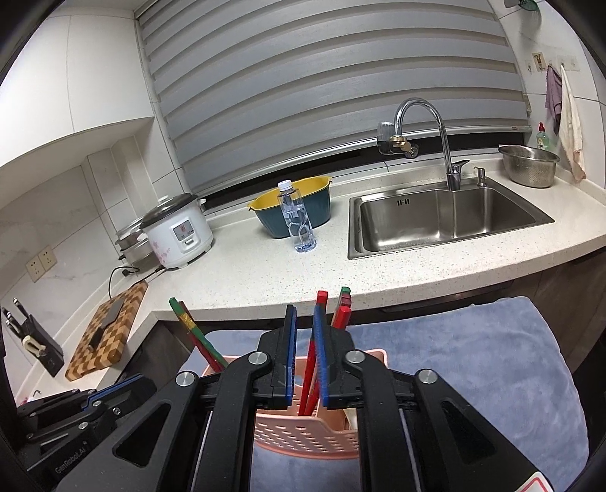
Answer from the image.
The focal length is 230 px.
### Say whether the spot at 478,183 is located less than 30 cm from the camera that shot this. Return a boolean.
false

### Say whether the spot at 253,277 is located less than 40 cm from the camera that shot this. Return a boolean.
false

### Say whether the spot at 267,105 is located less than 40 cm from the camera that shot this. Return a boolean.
false

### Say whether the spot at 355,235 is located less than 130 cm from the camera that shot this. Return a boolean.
true

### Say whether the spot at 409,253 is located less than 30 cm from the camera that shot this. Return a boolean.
false

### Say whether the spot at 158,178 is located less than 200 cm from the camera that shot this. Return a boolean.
true

